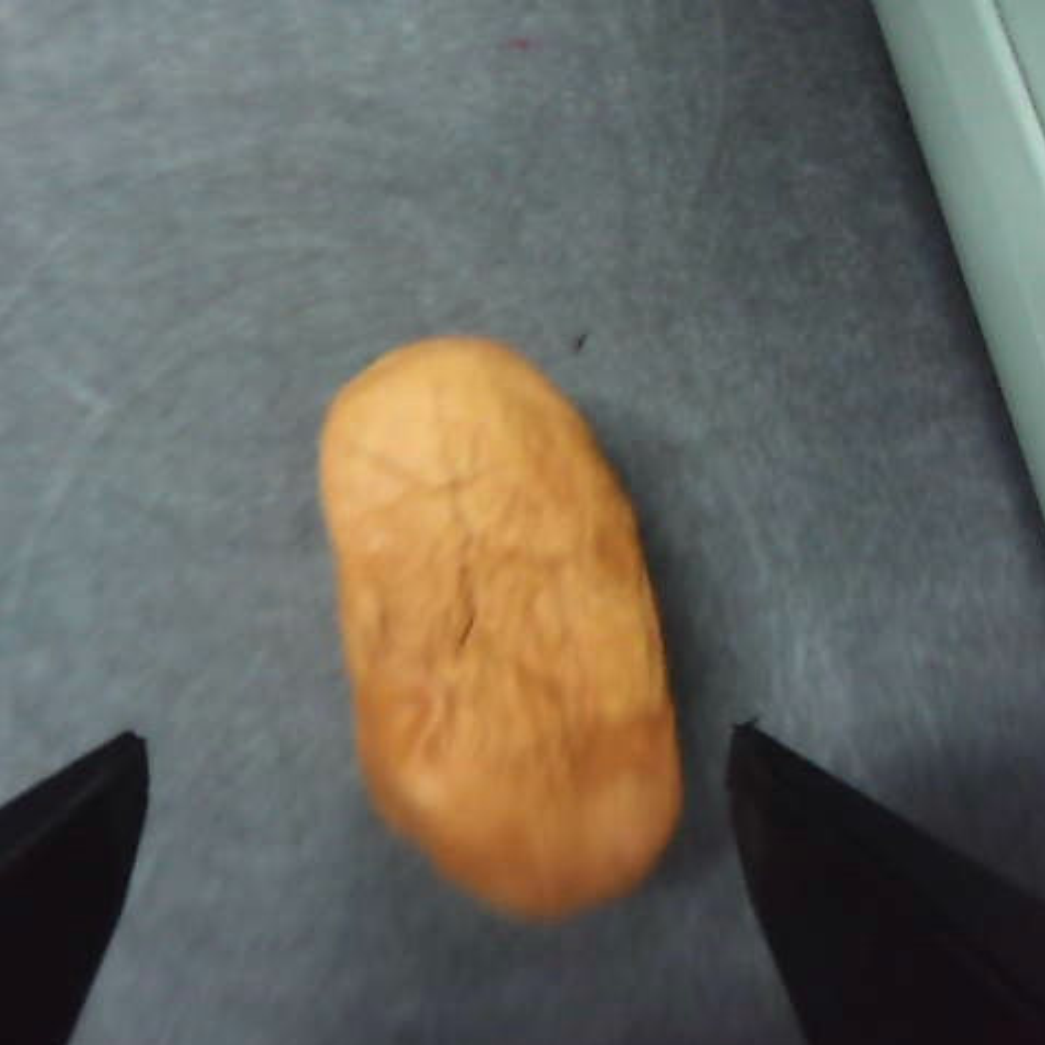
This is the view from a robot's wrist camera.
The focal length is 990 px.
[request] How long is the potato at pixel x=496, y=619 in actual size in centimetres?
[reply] 9 centimeters
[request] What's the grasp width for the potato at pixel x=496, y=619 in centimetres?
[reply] 5 centimeters
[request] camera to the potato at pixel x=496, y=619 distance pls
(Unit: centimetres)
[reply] 15 centimeters
